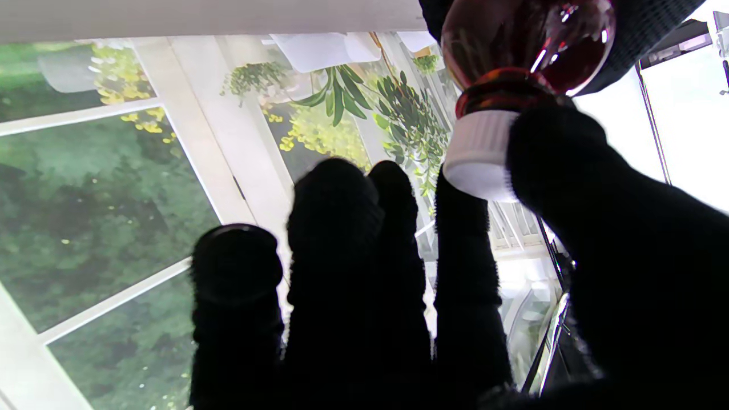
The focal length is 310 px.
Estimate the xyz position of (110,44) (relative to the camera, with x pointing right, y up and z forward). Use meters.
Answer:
(-0.314, 0.198, 0.388)

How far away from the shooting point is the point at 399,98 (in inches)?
31.93

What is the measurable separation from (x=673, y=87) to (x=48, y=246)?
10.199 ft

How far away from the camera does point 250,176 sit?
1.604 ft

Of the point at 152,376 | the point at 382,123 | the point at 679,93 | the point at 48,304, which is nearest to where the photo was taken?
the point at 48,304

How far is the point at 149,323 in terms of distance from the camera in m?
0.384

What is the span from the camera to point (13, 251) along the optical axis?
31.4 centimetres

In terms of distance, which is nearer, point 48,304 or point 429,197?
point 48,304

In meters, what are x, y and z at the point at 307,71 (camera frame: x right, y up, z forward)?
(-0.106, 0.252, 0.587)

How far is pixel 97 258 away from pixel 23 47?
237mm

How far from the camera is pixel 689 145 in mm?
2062

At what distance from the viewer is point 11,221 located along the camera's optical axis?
0.315 m

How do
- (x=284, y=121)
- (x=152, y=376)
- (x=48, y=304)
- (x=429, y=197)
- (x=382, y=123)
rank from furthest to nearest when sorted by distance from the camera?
(x=429, y=197) → (x=382, y=123) → (x=284, y=121) → (x=152, y=376) → (x=48, y=304)

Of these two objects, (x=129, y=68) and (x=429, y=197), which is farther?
(x=429, y=197)

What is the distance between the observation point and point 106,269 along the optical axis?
0.362m

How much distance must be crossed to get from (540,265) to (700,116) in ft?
6.298

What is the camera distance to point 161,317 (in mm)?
392

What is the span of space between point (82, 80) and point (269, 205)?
267mm

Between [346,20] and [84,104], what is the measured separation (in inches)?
18.30

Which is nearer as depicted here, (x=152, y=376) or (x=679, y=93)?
(x=152, y=376)

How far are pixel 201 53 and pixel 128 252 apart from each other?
0.293 m

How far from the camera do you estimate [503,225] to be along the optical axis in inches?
42.75

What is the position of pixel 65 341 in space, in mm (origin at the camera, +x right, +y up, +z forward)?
(-314, -143, 332)
